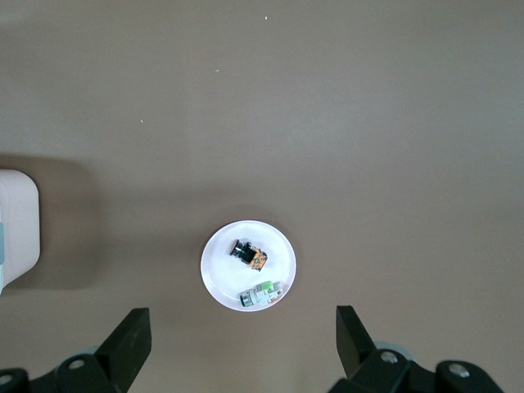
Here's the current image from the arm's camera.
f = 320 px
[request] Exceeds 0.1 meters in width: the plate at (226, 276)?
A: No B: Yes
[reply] B: Yes
